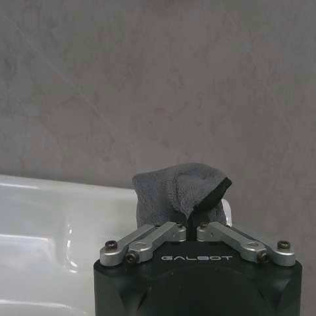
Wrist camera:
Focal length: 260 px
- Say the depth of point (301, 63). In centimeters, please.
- About 33.7 cm.
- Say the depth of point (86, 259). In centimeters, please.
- About 30.1 cm.
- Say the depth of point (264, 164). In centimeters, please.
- About 38.0 cm.
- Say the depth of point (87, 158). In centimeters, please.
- About 33.9 cm.
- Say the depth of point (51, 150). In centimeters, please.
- About 32.9 cm.
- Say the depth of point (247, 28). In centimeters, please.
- About 31.3 cm.
